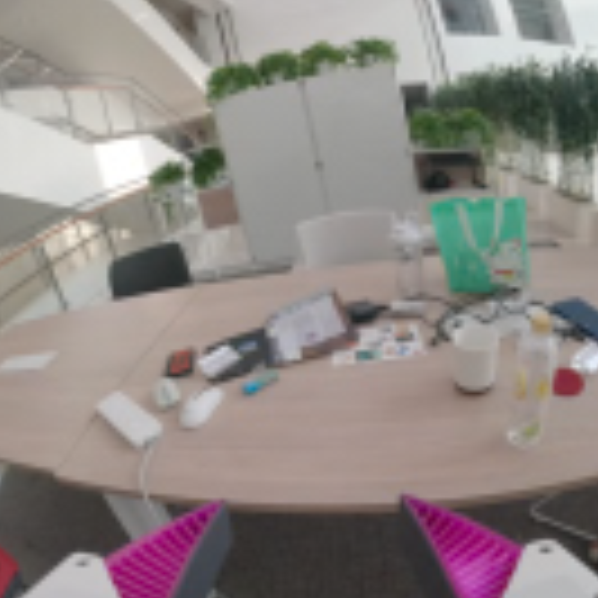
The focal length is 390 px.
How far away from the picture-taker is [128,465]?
0.68m

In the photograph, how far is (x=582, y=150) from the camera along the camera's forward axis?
285.0 centimetres

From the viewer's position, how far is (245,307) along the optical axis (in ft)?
4.10

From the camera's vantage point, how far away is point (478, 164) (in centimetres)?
318.8

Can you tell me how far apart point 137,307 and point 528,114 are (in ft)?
14.76

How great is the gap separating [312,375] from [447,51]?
741.9cm

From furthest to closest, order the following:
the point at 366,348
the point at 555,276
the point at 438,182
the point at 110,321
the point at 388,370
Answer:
the point at 438,182 → the point at 110,321 → the point at 555,276 → the point at 366,348 → the point at 388,370

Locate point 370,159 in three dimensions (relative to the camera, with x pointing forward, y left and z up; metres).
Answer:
(3.119, -0.586, 1.180)

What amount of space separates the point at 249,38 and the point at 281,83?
4970mm

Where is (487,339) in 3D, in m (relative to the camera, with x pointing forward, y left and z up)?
(0.672, -0.351, -0.067)

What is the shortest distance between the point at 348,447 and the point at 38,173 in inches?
165.02

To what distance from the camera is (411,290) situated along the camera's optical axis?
104.2 centimetres

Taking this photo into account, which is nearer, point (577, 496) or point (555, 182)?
point (577, 496)

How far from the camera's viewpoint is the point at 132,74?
201.45 inches

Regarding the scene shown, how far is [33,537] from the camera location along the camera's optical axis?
4.150 feet

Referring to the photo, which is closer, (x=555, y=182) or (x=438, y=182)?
(x=438, y=182)

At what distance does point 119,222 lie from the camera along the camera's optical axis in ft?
15.95

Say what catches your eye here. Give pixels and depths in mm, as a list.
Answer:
- table [263,451]: 653 mm
- green pitcher [478,249]: 955 mm
- cup [474,361]: 631 mm
